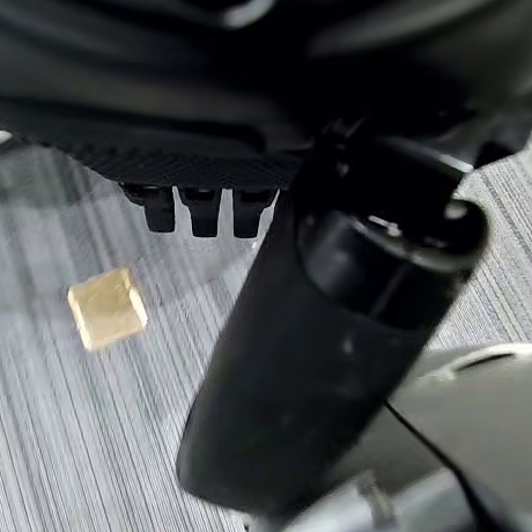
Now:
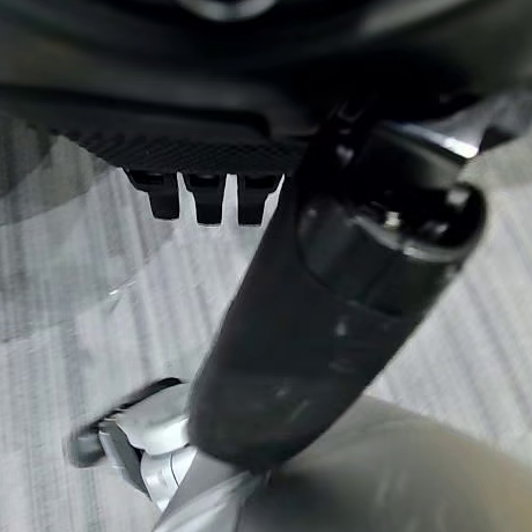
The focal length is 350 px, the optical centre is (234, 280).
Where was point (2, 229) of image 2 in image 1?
hidden
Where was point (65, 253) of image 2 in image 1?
hidden
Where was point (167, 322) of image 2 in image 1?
hidden
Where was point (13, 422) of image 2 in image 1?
[190, 380]
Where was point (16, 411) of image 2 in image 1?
[191, 369]
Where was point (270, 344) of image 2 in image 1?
on the gripper
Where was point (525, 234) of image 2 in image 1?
out of view
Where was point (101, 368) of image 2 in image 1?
hidden
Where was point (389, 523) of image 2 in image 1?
out of view
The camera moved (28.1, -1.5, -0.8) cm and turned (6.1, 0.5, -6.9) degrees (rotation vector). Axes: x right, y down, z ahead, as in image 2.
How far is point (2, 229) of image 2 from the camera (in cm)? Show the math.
Same point in image 1: hidden, so can't triangulate
Depth ≈ 73.4 cm
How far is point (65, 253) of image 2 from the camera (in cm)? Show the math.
Same point in image 1: hidden, so can't triangulate
Depth ≈ 71.8 cm
